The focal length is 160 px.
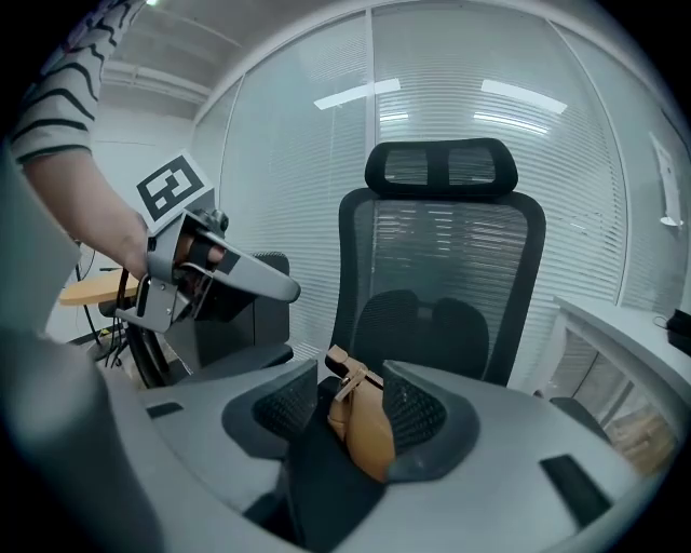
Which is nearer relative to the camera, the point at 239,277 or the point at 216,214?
the point at 239,277

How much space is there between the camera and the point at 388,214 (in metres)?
0.41

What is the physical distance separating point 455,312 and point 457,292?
4.5 cm

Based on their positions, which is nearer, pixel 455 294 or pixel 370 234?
pixel 455 294

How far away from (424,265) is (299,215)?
1.774 ft

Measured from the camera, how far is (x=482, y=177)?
0.27 m

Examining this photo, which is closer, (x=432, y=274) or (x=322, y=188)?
(x=432, y=274)

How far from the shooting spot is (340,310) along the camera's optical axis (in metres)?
0.42

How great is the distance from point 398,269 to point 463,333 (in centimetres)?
20.5

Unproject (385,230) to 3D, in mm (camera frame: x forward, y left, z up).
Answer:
(408, -100, 127)

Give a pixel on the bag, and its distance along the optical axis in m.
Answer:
(366,430), 0.189 m

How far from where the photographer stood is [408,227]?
1.249ft

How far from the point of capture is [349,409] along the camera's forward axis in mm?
211

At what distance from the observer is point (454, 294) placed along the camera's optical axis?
1.039 feet

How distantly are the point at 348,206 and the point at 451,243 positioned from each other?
291 millimetres

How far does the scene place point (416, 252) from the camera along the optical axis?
366mm

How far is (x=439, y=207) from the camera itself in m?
0.34

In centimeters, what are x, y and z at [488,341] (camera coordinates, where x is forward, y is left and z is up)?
(27.0, -30.0, -13.3)
